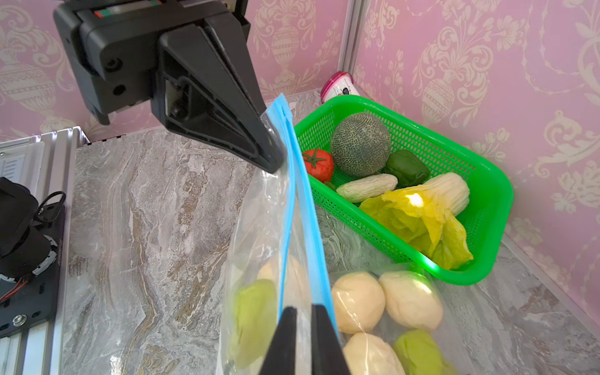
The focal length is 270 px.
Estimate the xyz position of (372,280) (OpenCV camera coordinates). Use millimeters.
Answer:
(102, 120, 387)

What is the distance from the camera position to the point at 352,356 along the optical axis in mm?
344

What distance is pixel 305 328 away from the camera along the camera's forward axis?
0.369 feet

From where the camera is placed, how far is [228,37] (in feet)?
0.455

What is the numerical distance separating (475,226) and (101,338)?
1.943 ft

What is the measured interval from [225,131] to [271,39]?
0.609 meters

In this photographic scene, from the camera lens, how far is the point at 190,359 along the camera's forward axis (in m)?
0.379

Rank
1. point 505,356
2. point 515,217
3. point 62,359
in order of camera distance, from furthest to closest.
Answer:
point 515,217 > point 505,356 > point 62,359

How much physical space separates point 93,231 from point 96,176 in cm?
12.4

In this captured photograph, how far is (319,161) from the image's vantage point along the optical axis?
0.511 m

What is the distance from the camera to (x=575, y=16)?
34.9 centimetres

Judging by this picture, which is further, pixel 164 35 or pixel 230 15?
pixel 230 15

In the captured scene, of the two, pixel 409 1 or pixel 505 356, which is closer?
pixel 505 356

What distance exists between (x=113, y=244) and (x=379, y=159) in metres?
0.487

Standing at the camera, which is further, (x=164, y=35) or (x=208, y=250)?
(x=208, y=250)

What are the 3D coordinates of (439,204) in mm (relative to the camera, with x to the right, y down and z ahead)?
(227, 25, 441)

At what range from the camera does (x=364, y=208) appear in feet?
1.647

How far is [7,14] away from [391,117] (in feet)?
2.351

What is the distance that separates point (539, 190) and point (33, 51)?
0.943m

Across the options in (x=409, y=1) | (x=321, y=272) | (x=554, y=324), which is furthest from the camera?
(x=409, y=1)

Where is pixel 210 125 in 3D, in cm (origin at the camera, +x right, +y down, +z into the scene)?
(-5.6, -3.7, 16.7)

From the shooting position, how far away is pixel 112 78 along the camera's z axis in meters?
0.121

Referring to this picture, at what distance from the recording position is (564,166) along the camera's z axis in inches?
16.45
